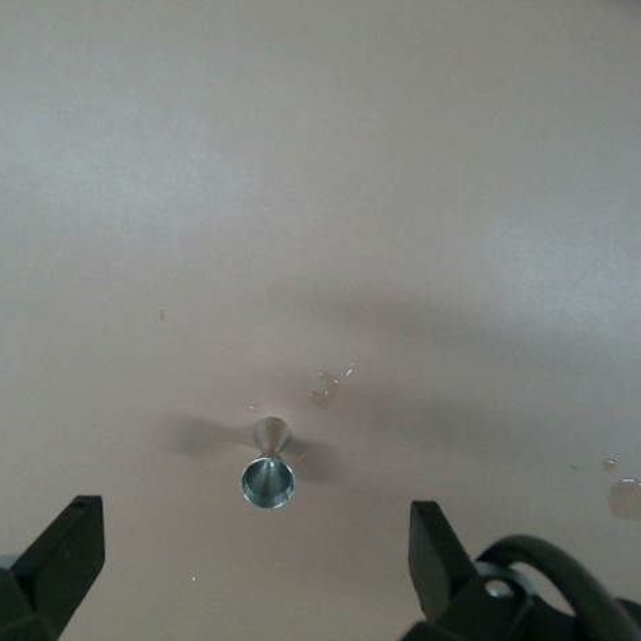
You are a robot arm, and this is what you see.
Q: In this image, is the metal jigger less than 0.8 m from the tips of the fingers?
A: Yes
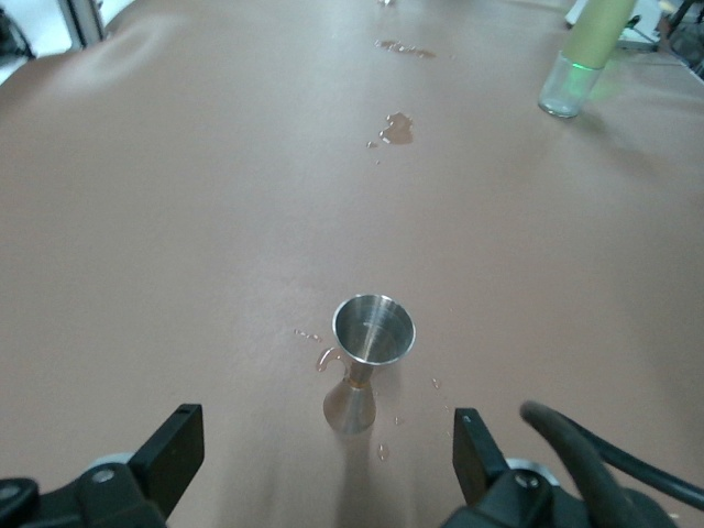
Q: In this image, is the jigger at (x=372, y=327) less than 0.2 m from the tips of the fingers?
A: Yes
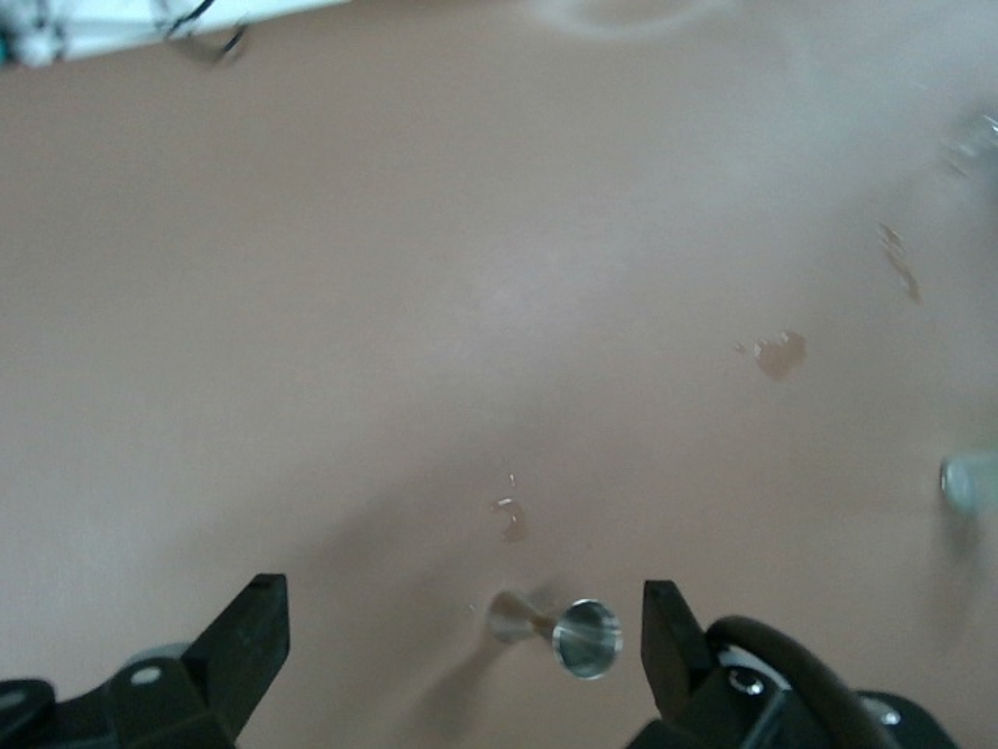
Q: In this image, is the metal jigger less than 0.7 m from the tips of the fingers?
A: Yes
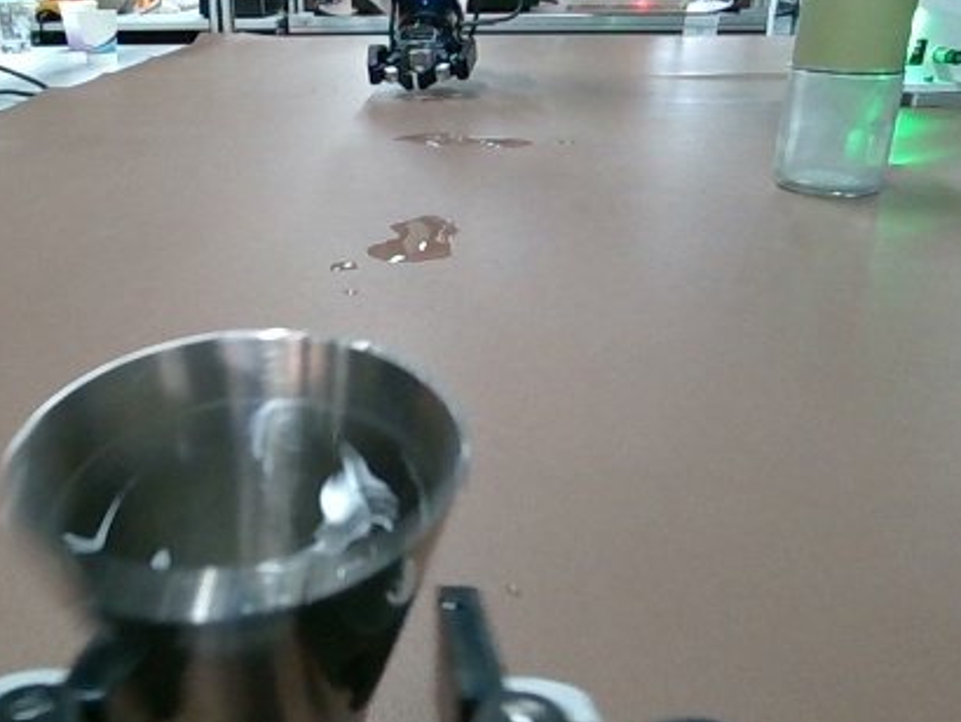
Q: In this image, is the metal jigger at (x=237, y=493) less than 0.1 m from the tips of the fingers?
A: Yes
